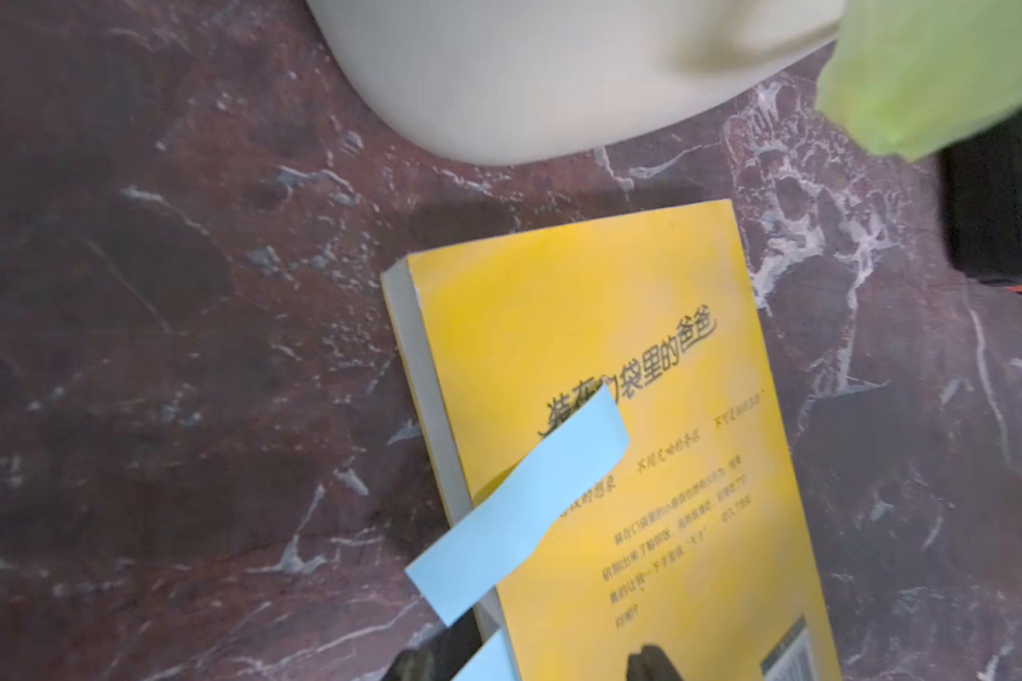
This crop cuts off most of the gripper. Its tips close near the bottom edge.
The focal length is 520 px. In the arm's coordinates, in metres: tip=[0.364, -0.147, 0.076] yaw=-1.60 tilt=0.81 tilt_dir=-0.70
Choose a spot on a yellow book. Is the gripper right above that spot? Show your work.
Yellow book: pixel (671, 569)
Where the gripper would land: (434, 607)
Gap right in the image ≈ 0.081 m
Gap up in the image ≈ 0.000 m
Image right, in the arm's axes = (cos(yaw), sin(yaw)) = (cos(-1.60), sin(-1.60)) = (-0.029, -1.000)
Image up, in the arm's axes = (-sin(yaw), cos(yaw)) = (1.000, -0.029)
Move = gap right * image right + gap up * image up = 0.081 * (-0.029, -1.000) + 0.000 * (1.000, -0.029) = (-0.002, -0.081) m
New position = tip + move = (0.364, -0.147) + (-0.002, -0.081) = (0.362, -0.228) m
Distance to move = sqrt((-0.002)^2 + (-0.081)^2) = 0.081 m
Lined up (within 0.02 m)? 0.081 >= 0.02, so no
